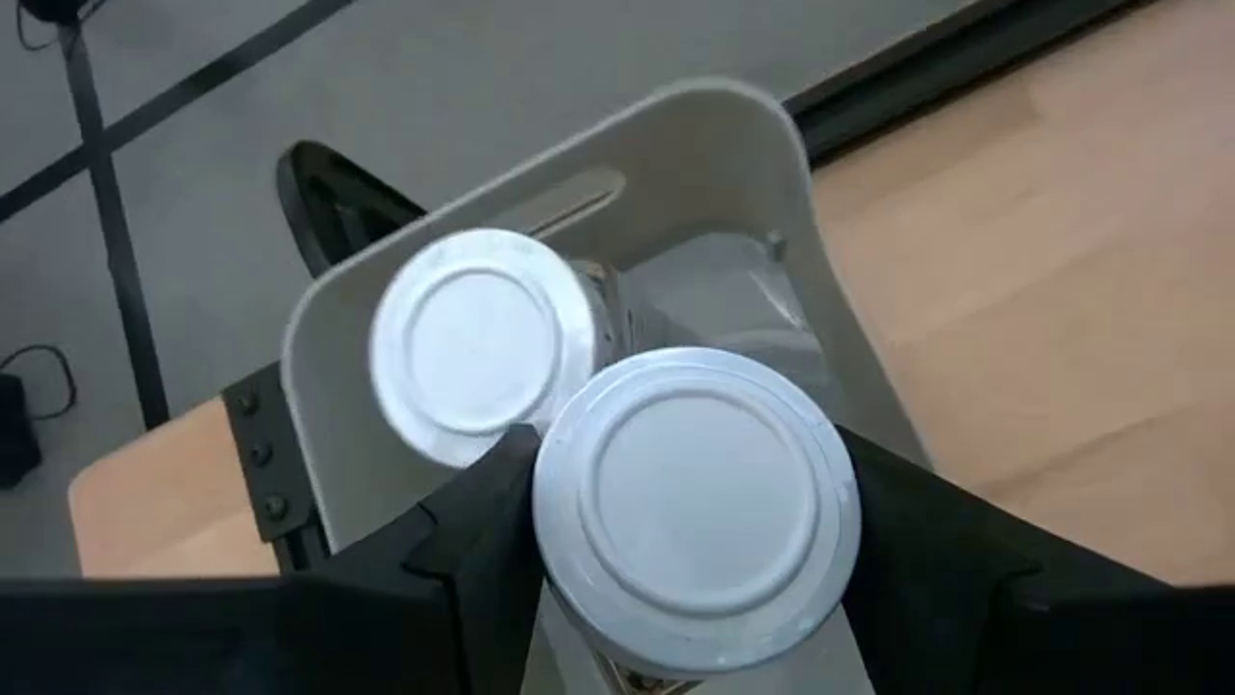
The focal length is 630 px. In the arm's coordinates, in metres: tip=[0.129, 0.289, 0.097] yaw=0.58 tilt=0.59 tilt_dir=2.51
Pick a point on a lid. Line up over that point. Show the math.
Lid: at (697, 489)
Going straight down, the gripper lands at: (680, 462)
Error right in the picture ≈ 0.006 m
Error up in the picture ≈ -0.004 m
Picture right, in the arm's axes = (cos(yaw), sin(yaw)) = (cos(0.58), sin(0.58)) = (0.836, 0.548)
Picture up, in the arm's axes = (-sin(yaw), cos(yaw)) = (-0.548, 0.836)
Move = error right * picture right + error up * picture up = 0.006 * (0.836, 0.548) + (-0.004) * (-0.548, 0.836) = (0.007, 0.000) m
New position = tip + move = (0.129, 0.289) + (0.007, 0.000) = (0.136, 0.289) m
Length of the move = sqrt(0.007^2 + 0.000^2) = 0.007 m
Lined up before moving (within 0.02 m)? 0.007 < 0.02, so yes
